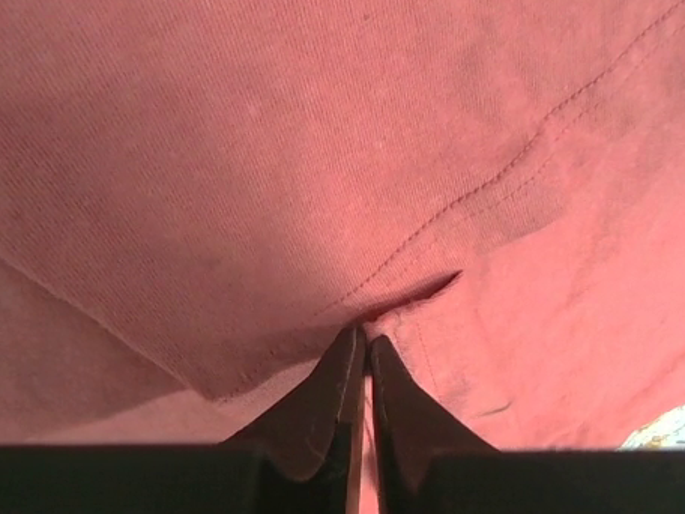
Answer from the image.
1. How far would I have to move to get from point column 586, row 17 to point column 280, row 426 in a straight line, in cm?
10.1
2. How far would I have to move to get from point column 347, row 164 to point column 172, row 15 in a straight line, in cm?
4.2
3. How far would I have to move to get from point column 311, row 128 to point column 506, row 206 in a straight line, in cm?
5.6
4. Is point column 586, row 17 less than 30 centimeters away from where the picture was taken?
yep
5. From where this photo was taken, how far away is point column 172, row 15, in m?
0.093
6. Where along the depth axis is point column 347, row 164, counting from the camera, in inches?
4.7
